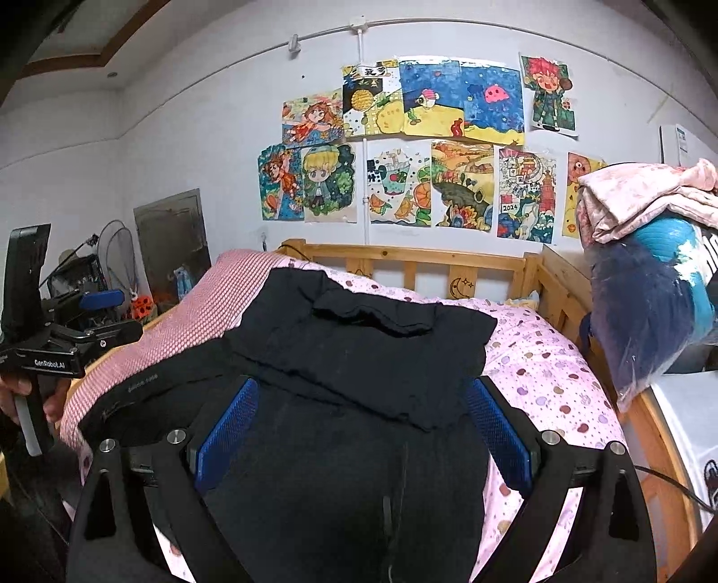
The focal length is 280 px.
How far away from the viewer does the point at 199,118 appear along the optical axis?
1.129 meters

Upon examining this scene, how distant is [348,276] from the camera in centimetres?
71.8

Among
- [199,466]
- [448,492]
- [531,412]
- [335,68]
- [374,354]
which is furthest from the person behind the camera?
[335,68]

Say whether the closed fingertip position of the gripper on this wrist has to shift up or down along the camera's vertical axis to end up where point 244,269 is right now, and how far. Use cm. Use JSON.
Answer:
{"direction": "up", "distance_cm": 12.5}

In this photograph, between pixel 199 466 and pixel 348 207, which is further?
pixel 348 207

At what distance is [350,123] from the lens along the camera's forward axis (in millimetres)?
980

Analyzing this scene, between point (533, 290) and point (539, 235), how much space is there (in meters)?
0.237

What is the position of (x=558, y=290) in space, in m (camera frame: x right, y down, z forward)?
(0.636, -0.041, 0.733)

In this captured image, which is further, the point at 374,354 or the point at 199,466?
the point at 374,354

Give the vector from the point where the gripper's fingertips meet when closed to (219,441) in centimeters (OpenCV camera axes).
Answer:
(-4.7, 0.8, -5.6)

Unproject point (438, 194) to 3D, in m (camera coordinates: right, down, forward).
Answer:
(0.303, -0.434, 1.017)

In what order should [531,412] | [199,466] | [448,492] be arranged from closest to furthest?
1. [199,466]
2. [448,492]
3. [531,412]

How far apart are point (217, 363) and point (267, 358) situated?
93 mm

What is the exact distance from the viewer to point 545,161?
2.676 feet

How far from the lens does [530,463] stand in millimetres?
60

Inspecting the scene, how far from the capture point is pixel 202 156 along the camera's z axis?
1.241 meters

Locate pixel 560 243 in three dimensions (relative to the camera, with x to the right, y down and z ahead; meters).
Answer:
(0.838, -0.255, 0.935)

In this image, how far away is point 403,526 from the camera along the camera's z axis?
20.3 centimetres

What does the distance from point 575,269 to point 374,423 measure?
776mm

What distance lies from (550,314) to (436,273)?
1.642 feet

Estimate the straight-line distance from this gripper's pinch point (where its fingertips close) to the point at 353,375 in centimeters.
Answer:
30.0

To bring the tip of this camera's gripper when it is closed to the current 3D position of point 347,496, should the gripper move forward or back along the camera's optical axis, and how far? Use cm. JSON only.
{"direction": "forward", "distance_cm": 10.4}

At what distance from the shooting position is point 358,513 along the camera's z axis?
0.213 meters

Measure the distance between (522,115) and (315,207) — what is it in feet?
3.246

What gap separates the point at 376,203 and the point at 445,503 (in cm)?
108.2

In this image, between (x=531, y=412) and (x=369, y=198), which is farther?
(x=369, y=198)

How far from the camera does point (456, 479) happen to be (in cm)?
25.7
